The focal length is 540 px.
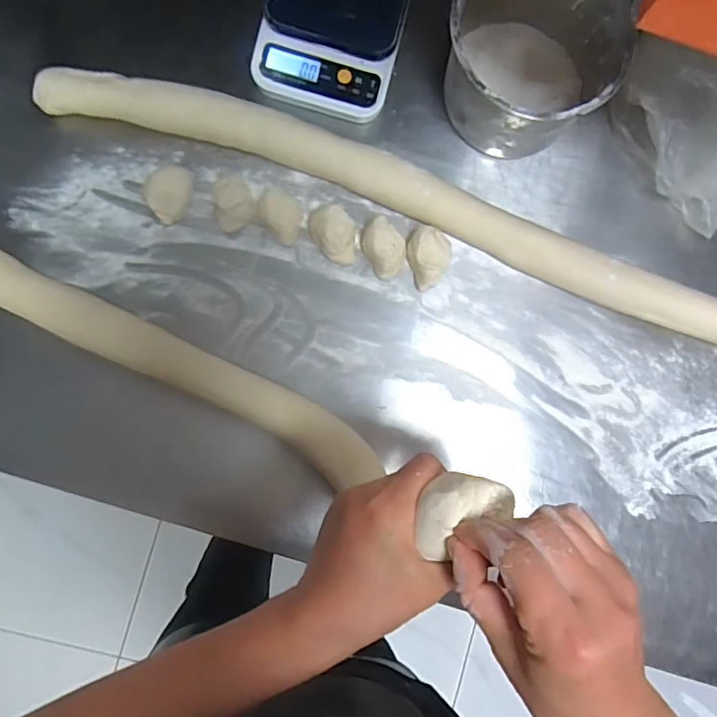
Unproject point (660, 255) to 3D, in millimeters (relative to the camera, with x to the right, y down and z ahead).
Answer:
(323, -110, 561)

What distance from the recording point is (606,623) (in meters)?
0.232

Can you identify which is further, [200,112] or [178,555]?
[178,555]

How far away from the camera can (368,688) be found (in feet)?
1.391

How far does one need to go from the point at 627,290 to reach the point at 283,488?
0.397 metres

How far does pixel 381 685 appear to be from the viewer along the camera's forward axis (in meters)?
0.428

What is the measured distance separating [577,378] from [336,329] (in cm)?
25.5

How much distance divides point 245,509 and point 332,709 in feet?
0.651

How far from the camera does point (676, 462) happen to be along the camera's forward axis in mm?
544

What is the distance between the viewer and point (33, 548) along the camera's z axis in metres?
1.234

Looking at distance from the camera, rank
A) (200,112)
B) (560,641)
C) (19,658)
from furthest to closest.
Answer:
1. (19,658)
2. (200,112)
3. (560,641)

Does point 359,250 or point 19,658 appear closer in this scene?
point 359,250

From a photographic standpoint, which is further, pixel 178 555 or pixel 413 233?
pixel 178 555

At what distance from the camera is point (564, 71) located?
555 mm

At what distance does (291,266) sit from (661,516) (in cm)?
46.1

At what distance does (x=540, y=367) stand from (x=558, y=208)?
6.77 inches

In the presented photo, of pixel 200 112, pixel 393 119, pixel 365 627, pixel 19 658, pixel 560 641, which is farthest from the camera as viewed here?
pixel 19 658

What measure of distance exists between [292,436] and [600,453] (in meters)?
0.316

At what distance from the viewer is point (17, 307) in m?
0.499

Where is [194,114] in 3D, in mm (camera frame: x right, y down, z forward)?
(-151, -226, 520)

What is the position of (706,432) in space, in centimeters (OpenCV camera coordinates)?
(37.1, 7.9, 54.8)

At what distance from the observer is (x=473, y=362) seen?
54.4 centimetres

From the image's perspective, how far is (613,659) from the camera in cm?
23.0
